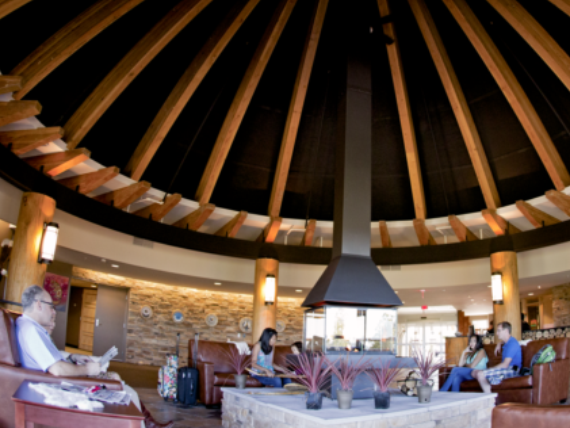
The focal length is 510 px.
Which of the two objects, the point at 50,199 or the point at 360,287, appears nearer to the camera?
the point at 360,287

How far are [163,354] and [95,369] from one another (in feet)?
31.2

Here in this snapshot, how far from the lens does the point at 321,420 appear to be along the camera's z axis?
3338 millimetres

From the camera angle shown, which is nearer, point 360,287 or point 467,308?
point 360,287

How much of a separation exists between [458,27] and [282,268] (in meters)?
5.94

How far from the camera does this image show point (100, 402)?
118 inches

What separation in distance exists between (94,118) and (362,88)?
3.77 meters

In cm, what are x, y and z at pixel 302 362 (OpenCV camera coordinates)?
(17, 124, 432)

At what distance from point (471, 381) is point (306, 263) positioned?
504 centimetres

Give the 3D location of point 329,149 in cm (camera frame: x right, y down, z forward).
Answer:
(90, -127, 984)

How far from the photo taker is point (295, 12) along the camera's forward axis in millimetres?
7729

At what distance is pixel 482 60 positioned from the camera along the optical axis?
763 cm

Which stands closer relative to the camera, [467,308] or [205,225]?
[205,225]

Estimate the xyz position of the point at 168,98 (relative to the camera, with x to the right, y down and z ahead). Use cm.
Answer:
(-175, -179, 796)

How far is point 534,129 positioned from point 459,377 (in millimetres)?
3995

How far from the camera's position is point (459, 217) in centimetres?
947

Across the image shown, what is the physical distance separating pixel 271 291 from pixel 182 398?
3.48 metres

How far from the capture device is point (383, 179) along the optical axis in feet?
32.9

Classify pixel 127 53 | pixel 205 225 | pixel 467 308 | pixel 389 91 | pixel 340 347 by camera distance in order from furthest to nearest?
pixel 467 308 > pixel 205 225 > pixel 389 91 > pixel 127 53 > pixel 340 347

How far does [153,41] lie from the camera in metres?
6.91

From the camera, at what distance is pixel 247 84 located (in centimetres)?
789

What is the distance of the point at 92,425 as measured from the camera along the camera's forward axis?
2.46 meters

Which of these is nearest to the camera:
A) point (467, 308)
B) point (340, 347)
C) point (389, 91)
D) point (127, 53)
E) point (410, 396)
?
point (410, 396)
